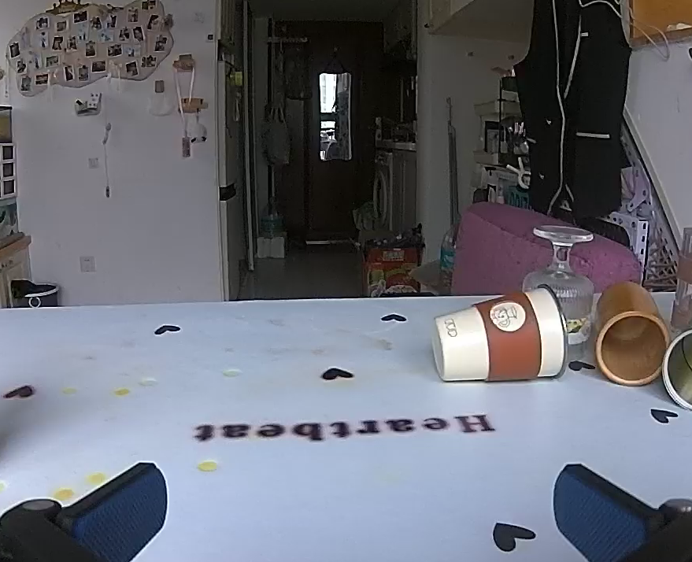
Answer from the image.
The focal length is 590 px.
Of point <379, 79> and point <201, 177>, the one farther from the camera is point <379, 79>.
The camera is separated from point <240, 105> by 332 centimeters.
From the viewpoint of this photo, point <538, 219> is 129 centimeters away.
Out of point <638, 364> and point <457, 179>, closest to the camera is point <638, 364>.
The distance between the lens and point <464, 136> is 264 centimeters.
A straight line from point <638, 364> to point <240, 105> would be 318 centimeters long.
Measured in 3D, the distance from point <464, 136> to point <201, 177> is 126 centimeters.
